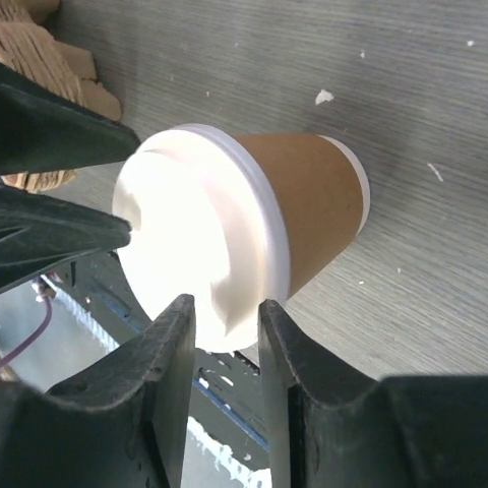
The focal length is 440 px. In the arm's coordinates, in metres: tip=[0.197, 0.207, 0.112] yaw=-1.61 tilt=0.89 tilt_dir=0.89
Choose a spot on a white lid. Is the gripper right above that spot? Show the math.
White lid: at (196, 203)
Where the gripper would land: (225, 302)
Error right in the image ≈ -0.012 m
Error up in the image ≈ 0.032 m
Image right, in the arm's axes = (cos(yaw), sin(yaw)) = (cos(-1.61), sin(-1.61)) = (-0.039, -0.999)
Image up, in the arm's axes = (-sin(yaw), cos(yaw)) = (0.999, -0.039)
Move = error right * image right + error up * image up = -0.012 * (-0.039, -0.999) + 0.032 * (0.999, -0.039) = (0.032, 0.011) m
Goal = tip + move = (0.197, 0.207) + (0.032, 0.011) = (0.229, 0.218) m
Distance to move = sqrt(0.032^2 + 0.011^2) = 0.034 m
Lined up (within 0.02 m)? 0.034 >= 0.02, so no
